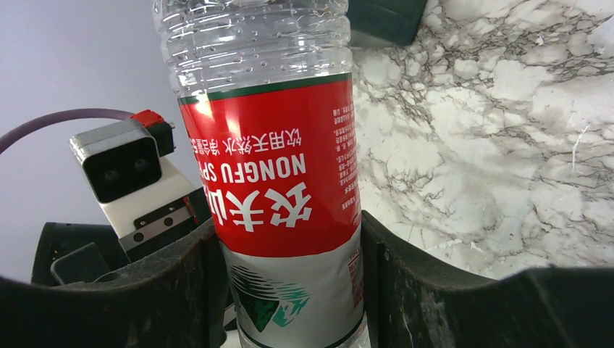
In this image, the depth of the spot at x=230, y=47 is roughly 3.3 in.
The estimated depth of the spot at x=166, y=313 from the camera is 2.9 in.
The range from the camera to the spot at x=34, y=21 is 20.8 in.
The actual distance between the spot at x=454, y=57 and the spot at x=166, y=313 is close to 17.2 in.
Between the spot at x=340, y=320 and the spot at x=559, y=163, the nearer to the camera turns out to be the spot at x=340, y=320.
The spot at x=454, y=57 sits 15.8 in from the camera.
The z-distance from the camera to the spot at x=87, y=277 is 6.4 in.
